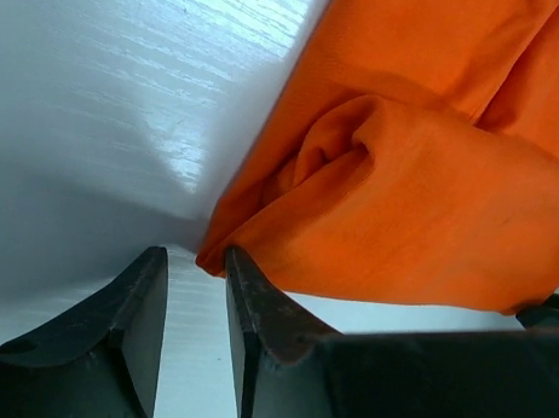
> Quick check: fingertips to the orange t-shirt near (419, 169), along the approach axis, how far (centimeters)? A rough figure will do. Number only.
3
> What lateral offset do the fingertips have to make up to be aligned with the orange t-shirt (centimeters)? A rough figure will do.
right by 8
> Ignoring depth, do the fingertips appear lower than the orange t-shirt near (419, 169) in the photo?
yes
